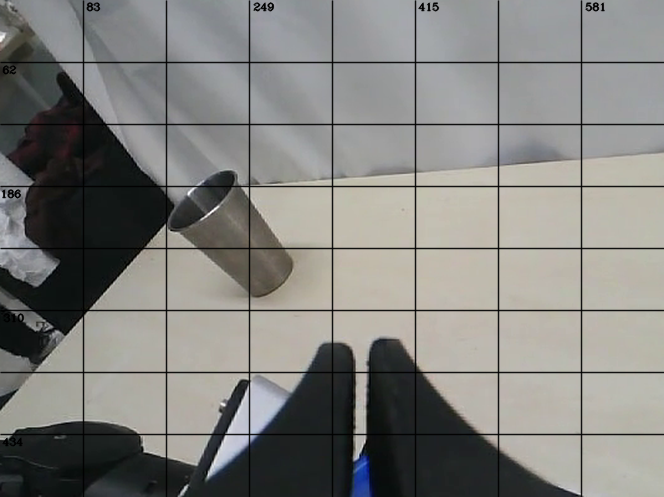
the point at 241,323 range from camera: 26 inches.
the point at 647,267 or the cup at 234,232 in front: The point at 647,267.
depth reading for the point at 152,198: 40 inches.
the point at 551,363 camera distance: 16 inches.
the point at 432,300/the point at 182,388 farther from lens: The point at 182,388.
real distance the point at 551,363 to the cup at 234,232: 13 inches.
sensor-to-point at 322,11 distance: 23 inches.
